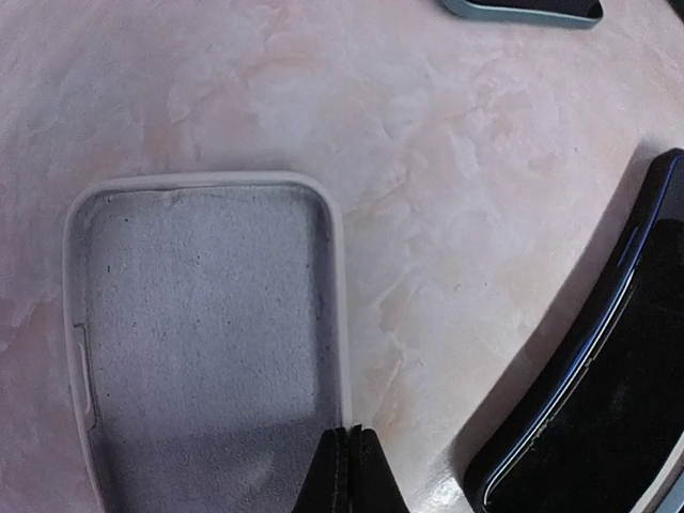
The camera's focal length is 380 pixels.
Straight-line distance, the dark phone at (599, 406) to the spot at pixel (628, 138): 0.097 m.
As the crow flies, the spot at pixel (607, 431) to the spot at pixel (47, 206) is 0.204 m.
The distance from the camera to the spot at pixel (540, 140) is 0.108 m.
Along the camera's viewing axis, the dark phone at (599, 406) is 0.093 m out.
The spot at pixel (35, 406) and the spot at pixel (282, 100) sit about 0.141 m from each other.
